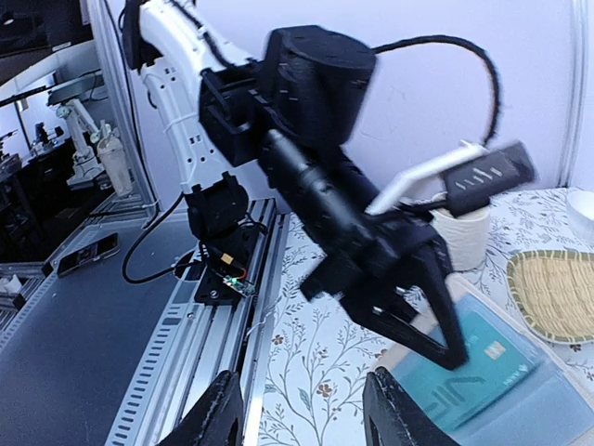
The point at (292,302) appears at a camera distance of 42.3 centimetres.
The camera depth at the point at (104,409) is 28.8 centimetres.
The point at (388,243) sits 15.5 centimetres from the camera.
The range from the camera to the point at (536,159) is 59.9 centimetres.
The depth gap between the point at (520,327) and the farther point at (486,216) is 23.6 centimetres.
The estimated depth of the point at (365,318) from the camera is 18.4 centimetres.
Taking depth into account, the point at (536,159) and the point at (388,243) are 70.6 centimetres apart.
